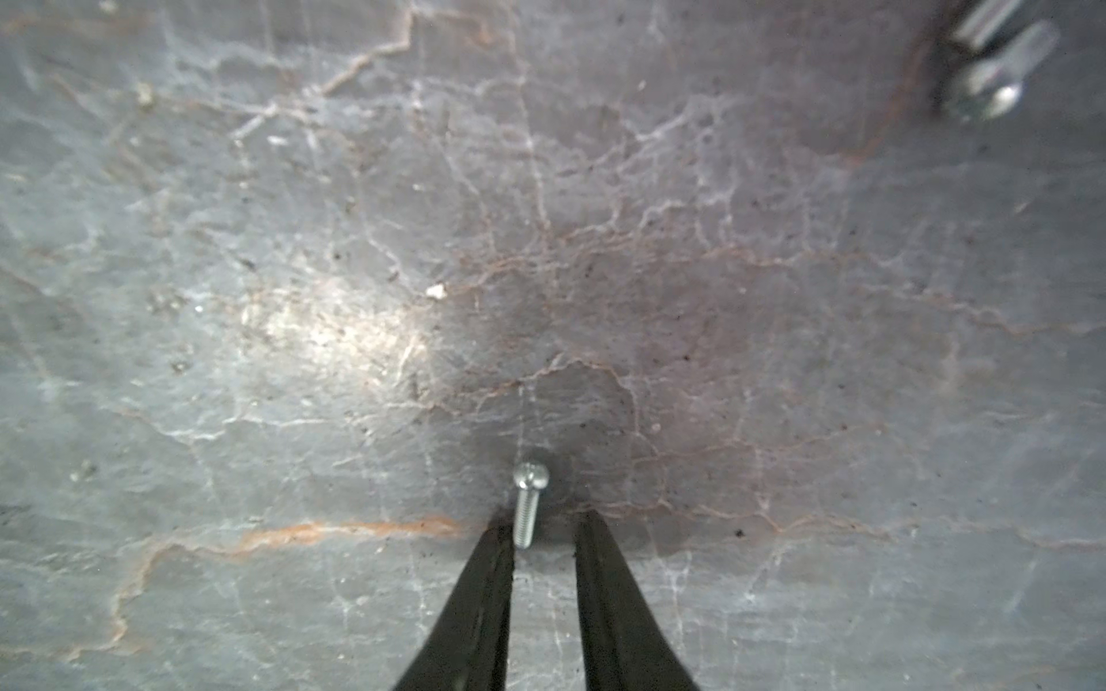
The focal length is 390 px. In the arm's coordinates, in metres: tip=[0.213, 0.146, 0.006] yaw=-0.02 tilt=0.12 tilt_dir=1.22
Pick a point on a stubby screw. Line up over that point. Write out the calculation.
Stubby screw: pixel (531, 473)
Spot straight below the gripper: (546, 552)
Offset right in the picture ≈ -0.003 m
Offset up in the picture ≈ 0.024 m
Picture right, in the arm's axes = (cos(yaw), sin(yaw)) = (cos(-0.02), sin(-0.02)) = (1.000, -0.020)
Picture up, in the arm's axes = (-sin(yaw), cos(yaw)) = (0.020, 1.000)
Move = offset right * picture right + offset up * picture up = -0.003 * (1.000, -0.020) + 0.024 * (0.020, 1.000) = (-0.003, 0.024) m
Target = tip + move = (0.213, 0.146) + (-0.003, 0.024) = (0.210, 0.170) m
Distance to move = sqrt((-0.003)^2 + 0.024^2) = 0.024 m
Lined up before moving (within 0.02 m)? 0.024 >= 0.02, so no
